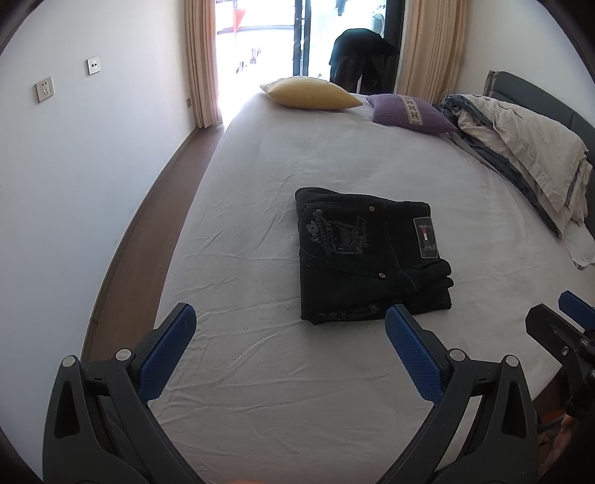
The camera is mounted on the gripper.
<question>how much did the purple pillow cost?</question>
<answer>can't tell from the photo</answer>
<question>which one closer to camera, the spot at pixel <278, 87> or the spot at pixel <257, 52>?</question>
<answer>The spot at pixel <278, 87></answer>
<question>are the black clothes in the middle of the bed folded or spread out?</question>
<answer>they're folded into a neat stack.</answer>
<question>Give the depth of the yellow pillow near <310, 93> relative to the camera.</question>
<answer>80 cm</answer>
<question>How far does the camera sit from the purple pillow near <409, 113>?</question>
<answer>83 cm</answer>
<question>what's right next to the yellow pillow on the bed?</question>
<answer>a purple pillow is next to it.</answer>
